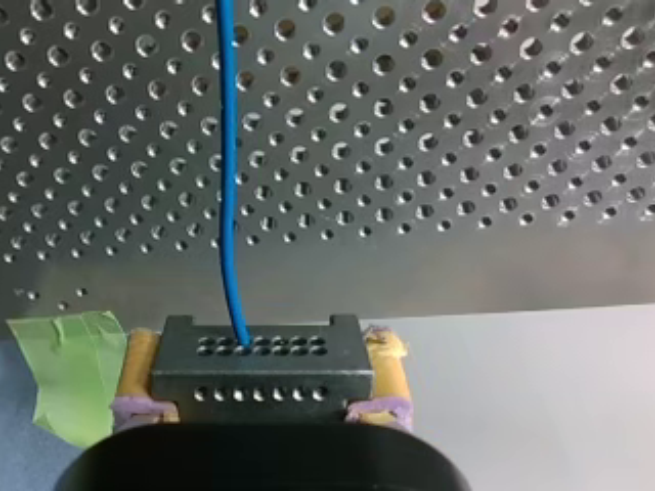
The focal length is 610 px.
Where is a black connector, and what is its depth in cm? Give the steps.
Position in the image: (254, 379)
Opposite edges: (152, 368), (371, 368)
Size in pixels = 371 - 152 = 219 px
Real size ≈ 3.7 cm
Distance = focal length * real size / size in pixels = 610 * 3.7 / 219 = 10.3 cm
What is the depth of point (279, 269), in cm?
34.5
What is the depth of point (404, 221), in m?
0.319
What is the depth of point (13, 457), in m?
0.487
